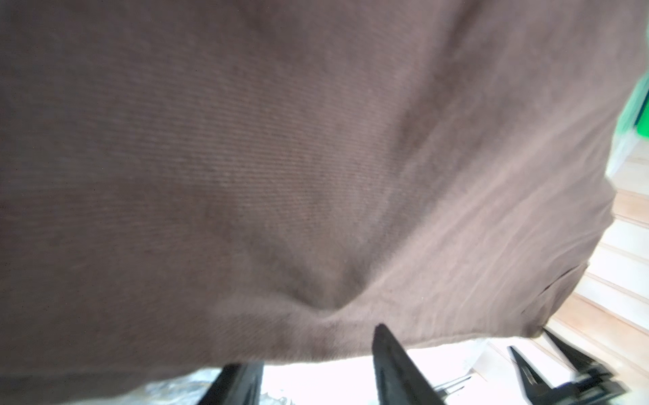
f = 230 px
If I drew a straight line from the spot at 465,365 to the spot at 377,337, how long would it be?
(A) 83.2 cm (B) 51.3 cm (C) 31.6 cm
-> (B)
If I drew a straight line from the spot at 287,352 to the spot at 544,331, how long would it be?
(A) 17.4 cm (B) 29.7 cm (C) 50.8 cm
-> (C)
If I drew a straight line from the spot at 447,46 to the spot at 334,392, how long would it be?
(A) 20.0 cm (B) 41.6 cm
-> (A)
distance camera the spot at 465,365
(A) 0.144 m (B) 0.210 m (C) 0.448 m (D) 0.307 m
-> (C)
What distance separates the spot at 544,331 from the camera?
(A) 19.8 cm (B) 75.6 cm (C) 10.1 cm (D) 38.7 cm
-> (D)
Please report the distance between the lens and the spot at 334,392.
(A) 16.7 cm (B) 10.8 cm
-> (A)
